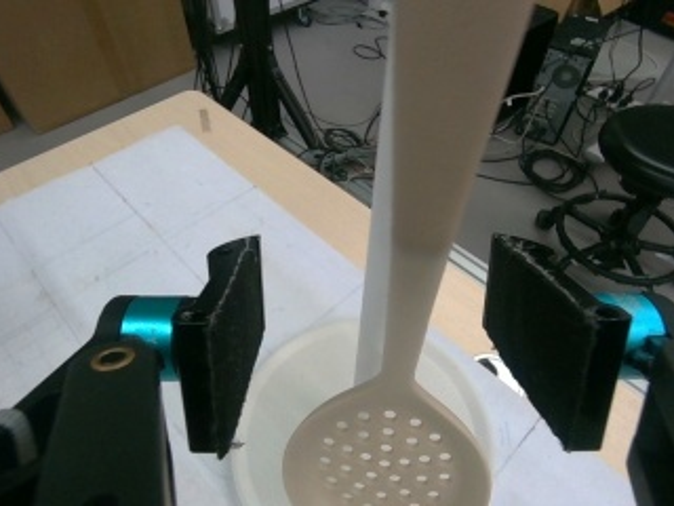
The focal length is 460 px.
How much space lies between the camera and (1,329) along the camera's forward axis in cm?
44.1

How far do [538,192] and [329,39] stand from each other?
1316 mm

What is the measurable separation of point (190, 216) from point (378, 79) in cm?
166.4

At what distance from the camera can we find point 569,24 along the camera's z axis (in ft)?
5.06

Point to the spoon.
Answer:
(388, 454)

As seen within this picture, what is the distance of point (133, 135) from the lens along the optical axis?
662mm

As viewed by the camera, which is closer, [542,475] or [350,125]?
[542,475]

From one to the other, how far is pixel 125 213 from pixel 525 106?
1.43 meters

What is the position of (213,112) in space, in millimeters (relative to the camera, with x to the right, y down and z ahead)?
(-190, -216, 700)

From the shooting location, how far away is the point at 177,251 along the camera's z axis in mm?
505

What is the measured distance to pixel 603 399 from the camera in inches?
2.91

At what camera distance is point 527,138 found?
5.518 feet

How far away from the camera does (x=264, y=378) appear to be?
0.40m

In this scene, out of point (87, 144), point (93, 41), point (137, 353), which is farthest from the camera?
point (93, 41)

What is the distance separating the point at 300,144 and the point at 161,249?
129.2 cm

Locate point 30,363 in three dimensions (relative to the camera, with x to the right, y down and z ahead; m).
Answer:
(-0.285, 0.103, 0.416)

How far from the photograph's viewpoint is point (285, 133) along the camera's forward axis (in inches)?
65.70

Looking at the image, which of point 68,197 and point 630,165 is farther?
point 630,165
